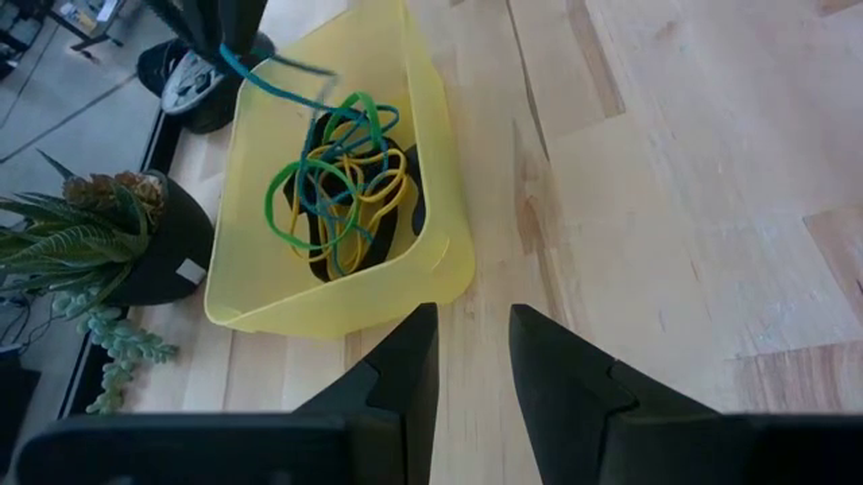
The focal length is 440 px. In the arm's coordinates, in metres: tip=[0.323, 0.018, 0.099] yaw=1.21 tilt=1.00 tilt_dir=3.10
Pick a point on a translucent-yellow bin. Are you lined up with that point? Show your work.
Translucent-yellow bin: at (340, 310)
Where the gripper would land if it went straight down: (562, 404)
Offset right in the image: about -0.088 m
Offset up in the image: about 0.043 m
Image right, in the arm's axes = (cos(yaw), sin(yaw)) = (cos(1.21), sin(1.21)) = (0.353, 0.936)
Image up, in the arm's axes = (-sin(yaw), cos(yaw)) = (-0.936, 0.353)
Move = offset right * image right + offset up * image up = -0.088 * (0.353, 0.936) + 0.043 * (-0.936, 0.353) = (-0.071, -0.067) m
Target = tip + move = (0.323, 0.018) + (-0.071, -0.067) = (0.252, -0.049) m
Distance to move = sqrt((-0.071)^2 + (-0.067)^2) = 0.098 m
Lined up (within 0.02 m)? 0.098 >= 0.02, so no
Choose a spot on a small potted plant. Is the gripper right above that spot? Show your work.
Small potted plant: at (109, 249)
Where the gripper would land if it went straight down: (562, 404)
Offset right in the image: about -0.232 m
Offset up in the image: about 0.094 m
Image right, in the arm's axes = (cos(yaw), sin(yaw)) = (cos(1.21), sin(1.21)) = (0.353, 0.936)
Image up, in the arm's axes = (-sin(yaw), cos(yaw)) = (-0.936, 0.353)
Move = offset right * image right + offset up * image up = -0.232 * (0.353, 0.936) + 0.094 * (-0.936, 0.353) = (-0.170, -0.184) m
Target = tip + move = (0.323, 0.018) + (-0.170, -0.184) = (0.153, -0.166) m
Distance to move = sqrt((-0.170)^2 + (-0.184)^2) = 0.251 m
Lined up (within 0.02 m)? 0.251 >= 0.02, so no
